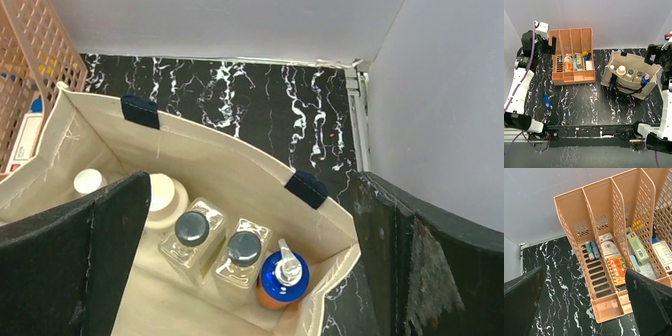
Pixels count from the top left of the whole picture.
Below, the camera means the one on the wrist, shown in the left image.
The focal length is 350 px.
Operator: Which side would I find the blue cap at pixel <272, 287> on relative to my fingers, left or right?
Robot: Right
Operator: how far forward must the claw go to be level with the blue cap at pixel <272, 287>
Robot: 1.3 in
